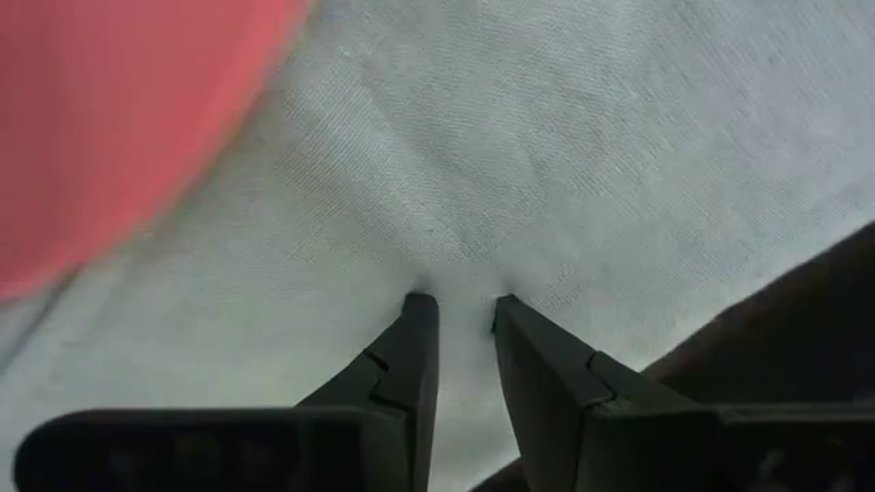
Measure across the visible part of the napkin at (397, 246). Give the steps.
True size ≈ 15.8 cm
Edges: (123, 246), (829, 246)
Size in pixels = 829 - 123 = 706 px
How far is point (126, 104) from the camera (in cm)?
8.3
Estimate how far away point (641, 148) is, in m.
0.090
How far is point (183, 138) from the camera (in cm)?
8.7
